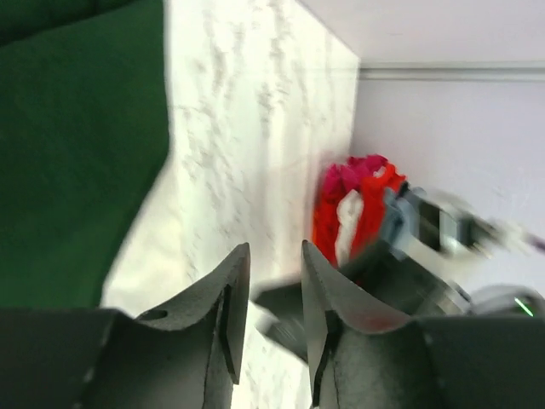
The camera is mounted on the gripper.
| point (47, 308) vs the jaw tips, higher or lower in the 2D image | lower |
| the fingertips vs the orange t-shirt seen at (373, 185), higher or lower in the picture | lower |
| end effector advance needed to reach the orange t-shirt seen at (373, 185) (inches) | 9 |
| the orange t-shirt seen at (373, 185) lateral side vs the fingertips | right |
